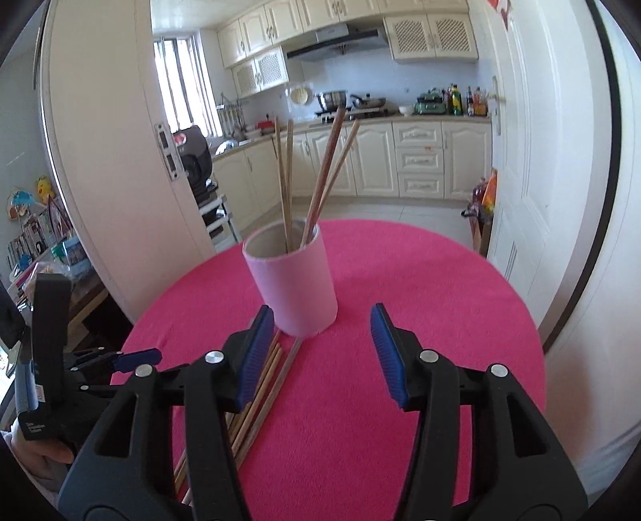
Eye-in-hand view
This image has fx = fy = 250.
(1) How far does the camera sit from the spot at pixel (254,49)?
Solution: about 192.8 cm
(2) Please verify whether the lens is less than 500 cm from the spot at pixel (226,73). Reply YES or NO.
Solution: YES
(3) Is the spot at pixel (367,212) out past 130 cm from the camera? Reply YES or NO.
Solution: YES
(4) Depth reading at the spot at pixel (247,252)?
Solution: about 23.8 cm
